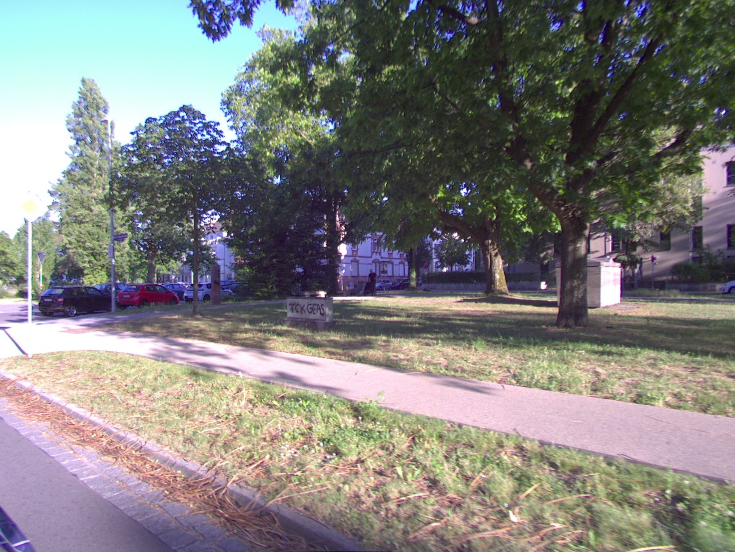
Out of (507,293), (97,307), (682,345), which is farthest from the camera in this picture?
(97,307)

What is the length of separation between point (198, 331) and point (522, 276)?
40.2 meters

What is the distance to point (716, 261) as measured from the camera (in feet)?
131

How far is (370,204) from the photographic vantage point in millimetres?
21573

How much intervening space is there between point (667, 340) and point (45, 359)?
11060 mm

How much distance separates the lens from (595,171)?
31.3ft

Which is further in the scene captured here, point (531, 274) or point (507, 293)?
point (531, 274)

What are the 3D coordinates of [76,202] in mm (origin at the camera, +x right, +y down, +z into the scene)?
(-27586, -6801, 42250)

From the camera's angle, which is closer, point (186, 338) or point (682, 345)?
point (682, 345)

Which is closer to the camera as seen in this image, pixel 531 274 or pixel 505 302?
pixel 505 302

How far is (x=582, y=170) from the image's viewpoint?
9112 millimetres

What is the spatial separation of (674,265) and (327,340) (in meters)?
39.8

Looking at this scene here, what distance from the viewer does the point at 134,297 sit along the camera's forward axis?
2537 cm

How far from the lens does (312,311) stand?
10940mm

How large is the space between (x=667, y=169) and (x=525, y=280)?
39693mm

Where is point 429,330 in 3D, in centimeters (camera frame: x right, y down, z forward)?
(132, 114, 997)

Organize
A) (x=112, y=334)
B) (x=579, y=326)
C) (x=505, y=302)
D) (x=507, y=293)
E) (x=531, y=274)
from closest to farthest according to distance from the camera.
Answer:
1. (x=579, y=326)
2. (x=112, y=334)
3. (x=505, y=302)
4. (x=507, y=293)
5. (x=531, y=274)

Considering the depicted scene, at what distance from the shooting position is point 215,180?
1384 centimetres

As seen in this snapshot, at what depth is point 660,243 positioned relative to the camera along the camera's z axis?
44698mm

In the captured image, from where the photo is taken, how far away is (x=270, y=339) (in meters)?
9.40

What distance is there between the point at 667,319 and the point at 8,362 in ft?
47.2

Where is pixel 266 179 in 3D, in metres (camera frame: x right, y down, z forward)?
(-3.33, -3.08, 14.93)

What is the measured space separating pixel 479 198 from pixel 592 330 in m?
11.5
